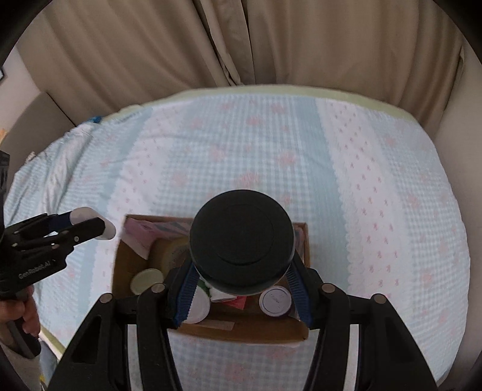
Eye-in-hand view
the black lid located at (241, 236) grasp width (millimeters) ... 50
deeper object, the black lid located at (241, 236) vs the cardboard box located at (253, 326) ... cardboard box
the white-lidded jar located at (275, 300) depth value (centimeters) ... 26
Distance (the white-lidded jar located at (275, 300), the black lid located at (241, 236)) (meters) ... 0.22
